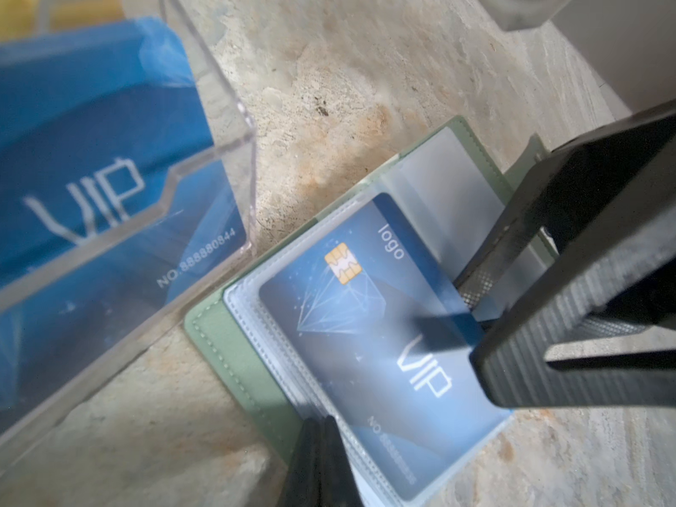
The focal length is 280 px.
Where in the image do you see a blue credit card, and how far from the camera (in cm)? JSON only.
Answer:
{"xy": [366, 325], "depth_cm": 9.4}

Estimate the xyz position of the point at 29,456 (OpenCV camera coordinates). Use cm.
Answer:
(-7.5, 4.6, 6.0)

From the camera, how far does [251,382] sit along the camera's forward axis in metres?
0.09

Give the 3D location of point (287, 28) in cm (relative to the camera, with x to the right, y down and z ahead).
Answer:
(-2.8, -11.3, 15.8)

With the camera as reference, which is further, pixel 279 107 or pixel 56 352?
pixel 279 107

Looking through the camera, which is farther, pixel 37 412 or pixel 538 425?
pixel 538 425

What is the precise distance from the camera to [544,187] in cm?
10.3

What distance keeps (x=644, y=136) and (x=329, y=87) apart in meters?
0.13

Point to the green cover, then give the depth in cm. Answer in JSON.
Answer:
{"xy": [230, 351], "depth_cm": 8.6}

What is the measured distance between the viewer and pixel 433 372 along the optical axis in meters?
0.10

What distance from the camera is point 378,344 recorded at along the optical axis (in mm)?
94

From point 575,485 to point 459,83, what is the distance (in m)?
0.27

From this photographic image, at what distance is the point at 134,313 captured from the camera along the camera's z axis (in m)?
0.07

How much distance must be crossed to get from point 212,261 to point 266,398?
44 mm

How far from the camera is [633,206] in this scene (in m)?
0.07

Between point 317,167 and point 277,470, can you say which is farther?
point 317,167

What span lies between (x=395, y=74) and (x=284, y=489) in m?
0.22

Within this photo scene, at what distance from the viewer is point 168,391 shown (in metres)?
0.08

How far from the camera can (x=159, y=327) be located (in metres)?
0.08
